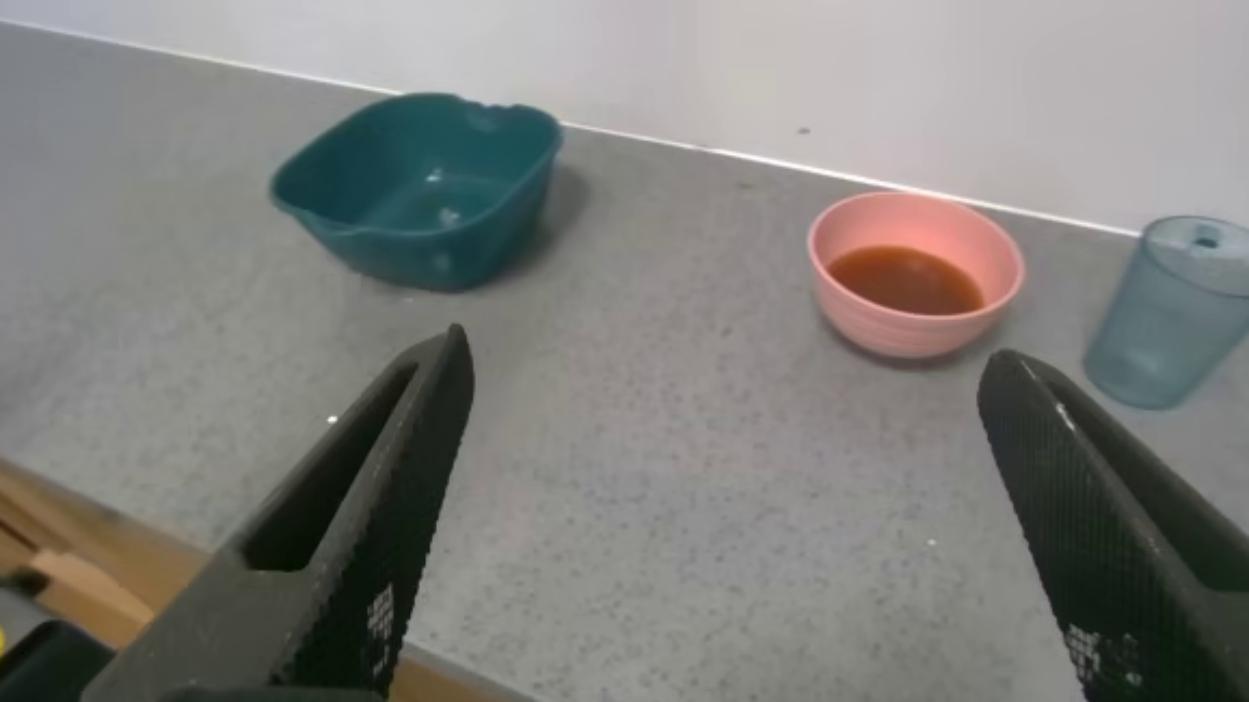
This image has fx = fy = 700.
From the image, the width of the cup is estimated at 81 mm.
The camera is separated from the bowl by 449 mm.
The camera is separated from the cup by 422 mm.
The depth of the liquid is 553 mm.
